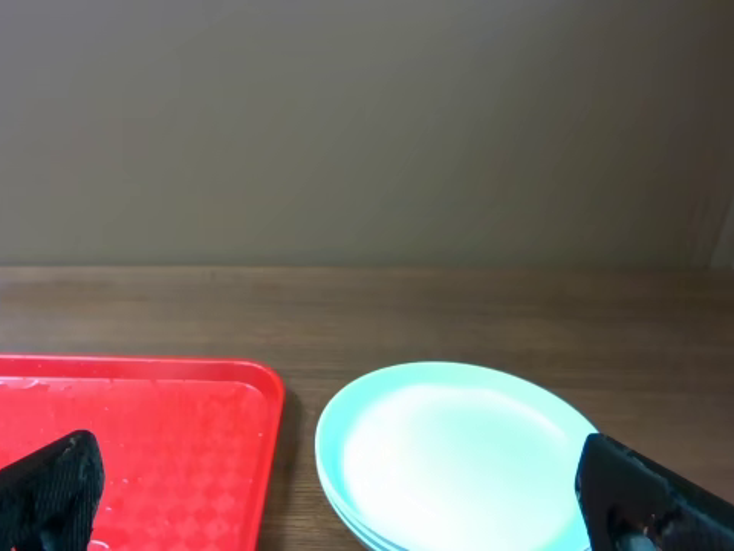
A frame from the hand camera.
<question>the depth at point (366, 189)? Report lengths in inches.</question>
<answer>24.1 inches.</answer>
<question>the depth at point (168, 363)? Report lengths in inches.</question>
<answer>15.9 inches.</answer>
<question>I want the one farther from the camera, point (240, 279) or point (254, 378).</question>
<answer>Point (240, 279).</answer>
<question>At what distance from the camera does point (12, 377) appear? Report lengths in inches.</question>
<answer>15.8 inches.</answer>
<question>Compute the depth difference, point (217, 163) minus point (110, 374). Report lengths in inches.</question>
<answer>7.1 inches.</answer>
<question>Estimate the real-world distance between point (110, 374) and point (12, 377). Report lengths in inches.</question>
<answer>3.4 inches.</answer>
